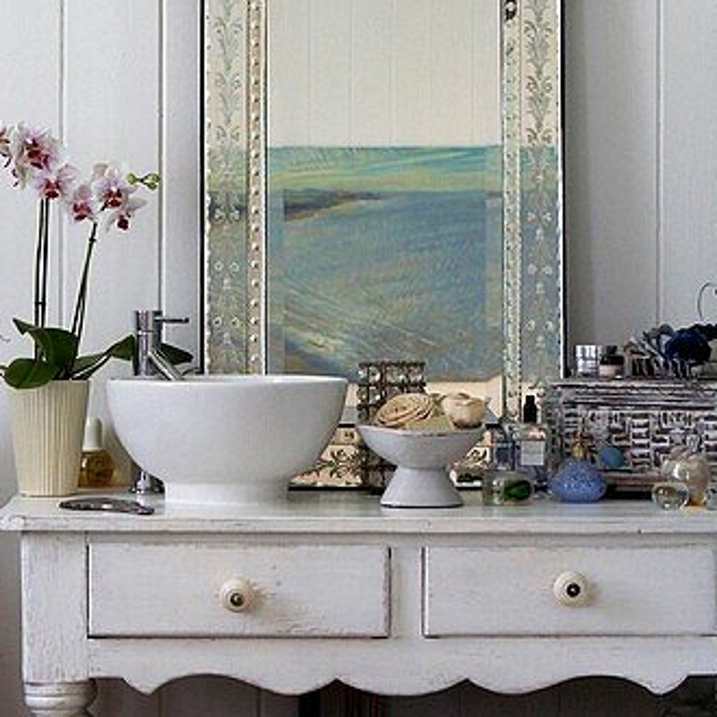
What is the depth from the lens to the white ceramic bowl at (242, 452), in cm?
349.6
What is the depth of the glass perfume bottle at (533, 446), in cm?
376.6
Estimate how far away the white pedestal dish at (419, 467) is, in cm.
353.9
